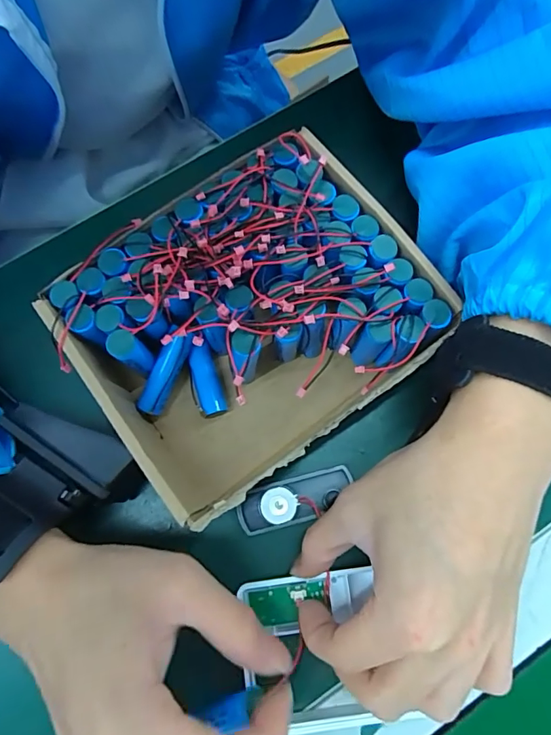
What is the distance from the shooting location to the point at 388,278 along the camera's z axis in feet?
0.74

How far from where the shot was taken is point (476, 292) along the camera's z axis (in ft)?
0.67

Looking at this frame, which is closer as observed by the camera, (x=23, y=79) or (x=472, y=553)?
(x=472, y=553)

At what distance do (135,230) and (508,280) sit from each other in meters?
0.17

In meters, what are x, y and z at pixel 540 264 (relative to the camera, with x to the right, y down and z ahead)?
(0.104, -0.040, 0.182)

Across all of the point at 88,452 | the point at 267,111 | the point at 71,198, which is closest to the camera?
the point at 88,452

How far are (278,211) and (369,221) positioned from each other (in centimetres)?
4.6

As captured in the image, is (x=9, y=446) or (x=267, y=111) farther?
(x=267, y=111)

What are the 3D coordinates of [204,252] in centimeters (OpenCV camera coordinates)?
(-3.4, -5.5, 22.4)

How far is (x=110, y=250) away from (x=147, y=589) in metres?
0.16

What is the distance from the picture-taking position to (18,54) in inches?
9.51

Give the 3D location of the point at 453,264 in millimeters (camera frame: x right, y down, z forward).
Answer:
(89, -51, 232)

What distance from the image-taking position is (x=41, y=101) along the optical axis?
0.28 metres

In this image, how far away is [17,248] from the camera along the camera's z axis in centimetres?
41.7

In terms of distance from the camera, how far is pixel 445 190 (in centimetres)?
22.2

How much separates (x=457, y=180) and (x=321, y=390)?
12.6 cm

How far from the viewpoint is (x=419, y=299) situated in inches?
8.89

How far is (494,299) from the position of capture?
0.642ft

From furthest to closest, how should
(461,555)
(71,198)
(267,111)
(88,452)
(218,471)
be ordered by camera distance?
1. (267,111)
2. (71,198)
3. (218,471)
4. (88,452)
5. (461,555)

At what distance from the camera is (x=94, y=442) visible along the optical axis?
0.23 m

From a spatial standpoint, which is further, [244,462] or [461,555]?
[244,462]

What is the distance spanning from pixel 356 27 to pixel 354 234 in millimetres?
170
